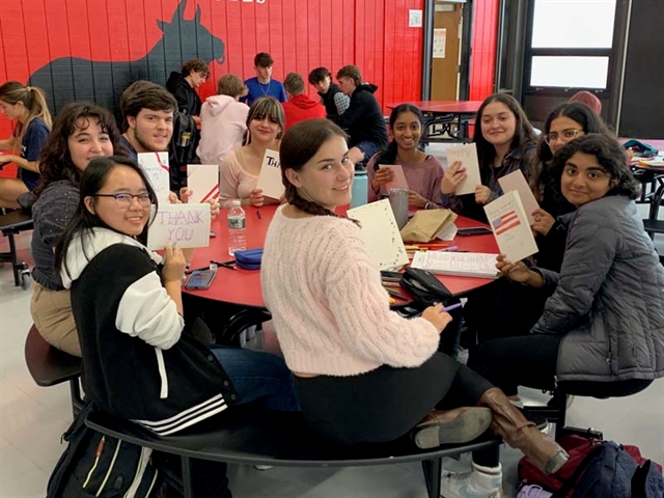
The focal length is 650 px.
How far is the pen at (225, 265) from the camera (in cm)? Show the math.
Edge pixels: (210, 263), (235, 263)
Real size across the view ≈ 9.3 cm
Apparent size = 235 - 210 = 25 px
Distance = focal length * real size / apparent size = 650 * 9.3 / 25 = 241.8 cm
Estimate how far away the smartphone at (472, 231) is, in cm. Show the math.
Edge pixels: (456, 232), (491, 230)
Real size across the view ≈ 15.0 cm
Apparent size = sqrt((491 - 456)^2 + (232 - 230)^2) = 35 px
Distance = focal length * real size / apparent size = 650 * 15.0 / 35 = 278.6 cm
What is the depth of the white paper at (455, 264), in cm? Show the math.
Edge pixels: (410, 264), (497, 269)
Real size across the view ≈ 31.0 cm
Apparent size = sqrt((497 - 410)^2 + (269 - 264)^2) = 87 px
Distance = focal length * real size / apparent size = 650 * 31.0 / 87 = 231.6 cm
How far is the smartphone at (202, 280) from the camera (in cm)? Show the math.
Edge pixels: (184, 287), (216, 269)
Real size across the view ≈ 12.2 cm
Apparent size = sqrt((216 - 184)^2 + (287 - 269)^2) = 37 px
Distance = focal length * real size / apparent size = 650 * 12.2 / 37 = 214.3 cm
